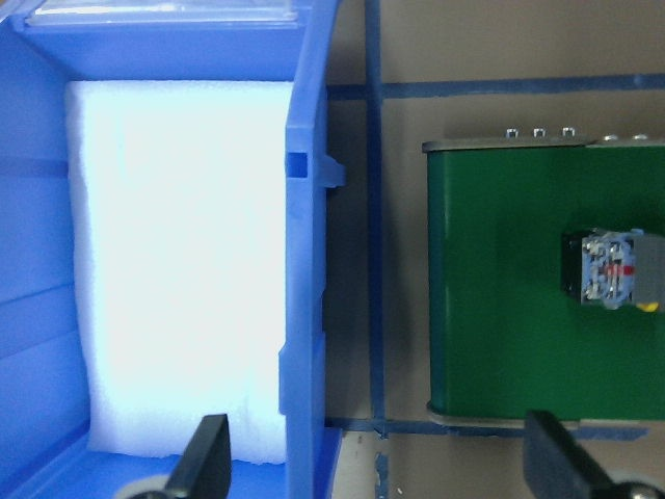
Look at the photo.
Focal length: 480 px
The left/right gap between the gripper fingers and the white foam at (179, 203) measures 115 millimetres to the left.
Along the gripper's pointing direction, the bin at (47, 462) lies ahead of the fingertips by 143 millimetres.
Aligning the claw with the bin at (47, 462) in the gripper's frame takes 202 millimetres to the left and 98 millimetres down.
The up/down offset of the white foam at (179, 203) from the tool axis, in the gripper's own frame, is 71 millimetres up.
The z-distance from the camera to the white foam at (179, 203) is 314 millimetres.
